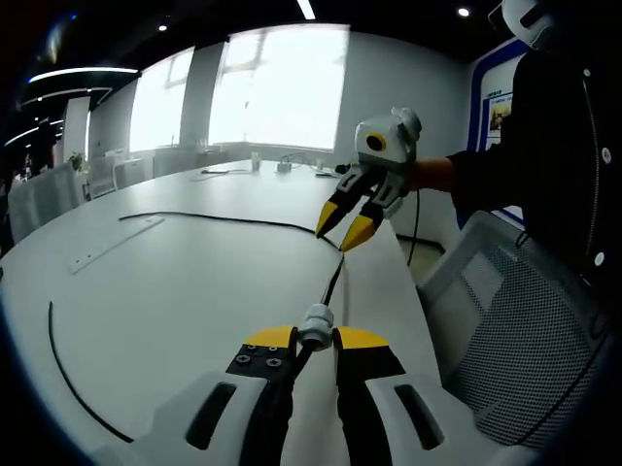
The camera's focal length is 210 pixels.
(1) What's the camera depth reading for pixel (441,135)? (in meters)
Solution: 1.84 m.
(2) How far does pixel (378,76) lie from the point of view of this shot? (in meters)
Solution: 1.74 m.
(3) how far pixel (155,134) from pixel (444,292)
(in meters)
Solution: 4.28 m.
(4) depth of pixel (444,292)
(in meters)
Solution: 0.27 m.
